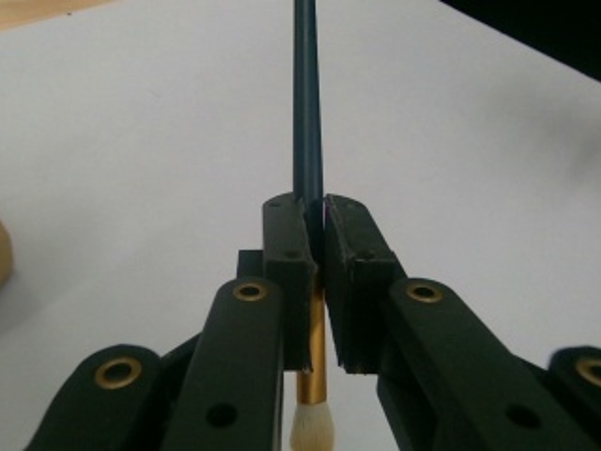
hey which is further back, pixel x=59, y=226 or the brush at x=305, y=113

I think pixel x=59, y=226.

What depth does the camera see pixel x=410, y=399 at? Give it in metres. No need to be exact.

Around 0.07 m.

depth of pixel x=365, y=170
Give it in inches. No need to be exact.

11 in or so.

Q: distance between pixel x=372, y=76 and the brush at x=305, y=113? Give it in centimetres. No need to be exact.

Looks like 30 cm.

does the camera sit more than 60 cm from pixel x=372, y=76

Nope.

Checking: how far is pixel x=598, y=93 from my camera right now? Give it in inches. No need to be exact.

Approximately 18 in.

